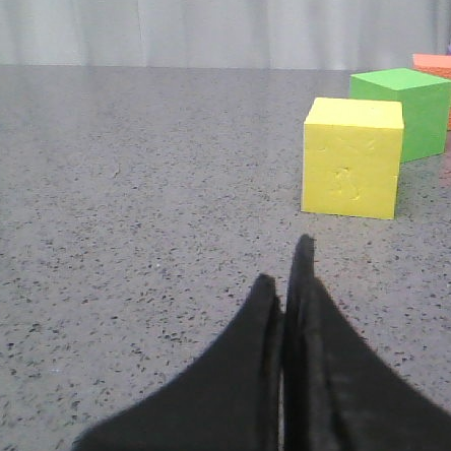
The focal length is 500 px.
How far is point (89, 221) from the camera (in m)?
0.32
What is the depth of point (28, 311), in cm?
23.7
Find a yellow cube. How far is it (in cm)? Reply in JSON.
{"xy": [351, 135], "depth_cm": 30.1}
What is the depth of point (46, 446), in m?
0.17
